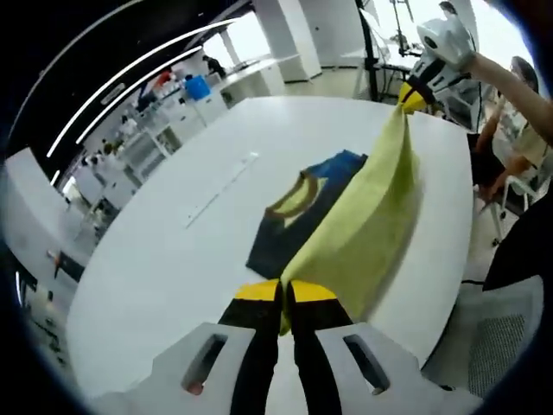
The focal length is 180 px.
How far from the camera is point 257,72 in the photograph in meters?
2.359

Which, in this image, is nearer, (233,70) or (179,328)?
(179,328)

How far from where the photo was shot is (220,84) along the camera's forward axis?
2.419 metres

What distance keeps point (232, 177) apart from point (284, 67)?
13.390ft

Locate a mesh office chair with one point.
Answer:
(497, 346)

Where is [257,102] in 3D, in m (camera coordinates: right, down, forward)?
(-0.146, -0.558, 0.904)

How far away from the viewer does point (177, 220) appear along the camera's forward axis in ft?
1.540

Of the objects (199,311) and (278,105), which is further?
(278,105)

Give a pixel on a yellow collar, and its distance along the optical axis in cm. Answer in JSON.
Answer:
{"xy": [298, 197], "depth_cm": 37.7}

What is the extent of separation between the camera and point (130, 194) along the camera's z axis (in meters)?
1.566

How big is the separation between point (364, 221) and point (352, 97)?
269.9 cm

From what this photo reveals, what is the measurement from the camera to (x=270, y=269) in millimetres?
295

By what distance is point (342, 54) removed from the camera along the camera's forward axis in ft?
10.767

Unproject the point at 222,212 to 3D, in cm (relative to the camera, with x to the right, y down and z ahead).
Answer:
(-14.9, 2.2, 42.7)

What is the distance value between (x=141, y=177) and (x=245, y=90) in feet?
7.514

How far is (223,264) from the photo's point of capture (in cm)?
33.3

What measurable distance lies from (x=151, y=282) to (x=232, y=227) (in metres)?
0.279

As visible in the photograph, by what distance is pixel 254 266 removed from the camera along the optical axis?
0.308 m

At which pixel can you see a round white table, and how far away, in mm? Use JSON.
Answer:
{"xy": [164, 259], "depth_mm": 388}

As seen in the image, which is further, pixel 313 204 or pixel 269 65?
pixel 269 65
